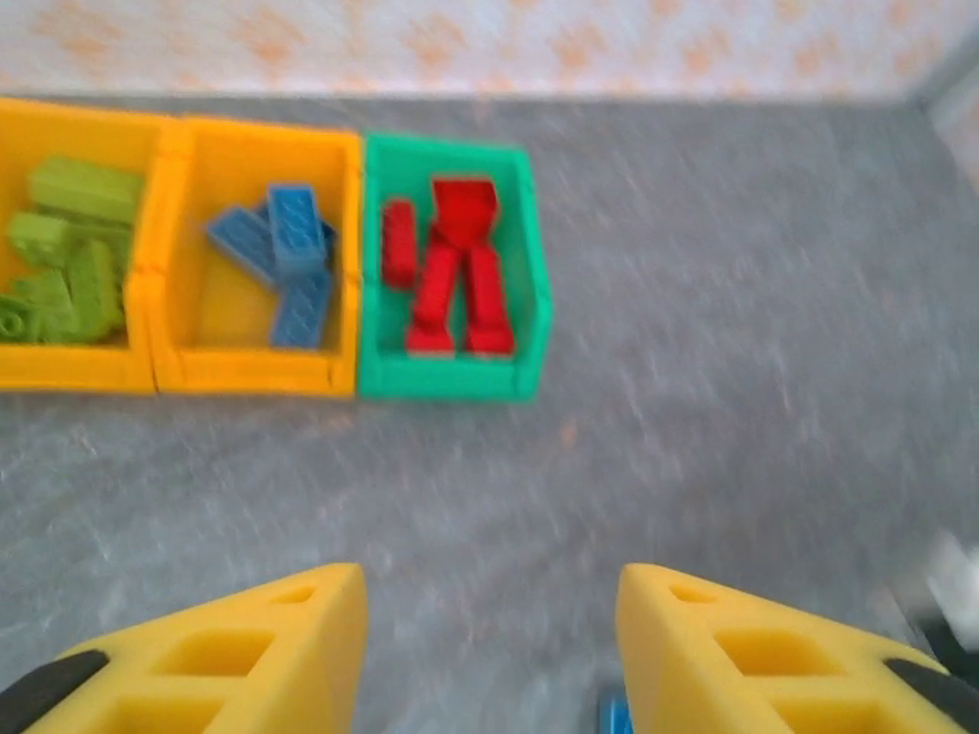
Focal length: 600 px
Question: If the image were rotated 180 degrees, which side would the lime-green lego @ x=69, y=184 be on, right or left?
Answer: right

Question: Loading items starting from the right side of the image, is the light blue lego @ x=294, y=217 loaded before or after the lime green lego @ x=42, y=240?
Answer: before

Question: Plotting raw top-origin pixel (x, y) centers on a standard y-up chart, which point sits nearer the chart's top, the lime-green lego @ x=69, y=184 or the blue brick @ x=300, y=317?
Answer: the blue brick

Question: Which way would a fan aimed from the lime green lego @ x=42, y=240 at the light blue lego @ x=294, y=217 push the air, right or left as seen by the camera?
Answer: right

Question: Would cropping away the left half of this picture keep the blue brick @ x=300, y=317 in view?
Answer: no

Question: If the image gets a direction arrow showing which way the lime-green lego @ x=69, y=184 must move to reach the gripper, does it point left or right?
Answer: right

